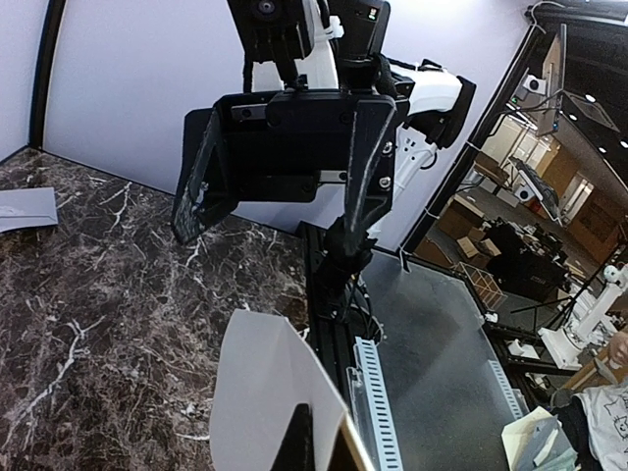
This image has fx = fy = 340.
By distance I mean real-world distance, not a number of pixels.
pixel [525, 47] → pixel [497, 295] length: 262.1 cm
closest between pixel [315, 338] and pixel [392, 111]: pixel [392, 111]
depth at pixel [498, 259]: 318.1 cm
depth at pixel [497, 295]: 268.2 cm
pixel [525, 47] depth estimate: 57.5 cm
est. distance pixel [498, 259] to pixel [315, 338]: 333.8 cm
viewer distance to pixel [308, 428]: 7.6 cm
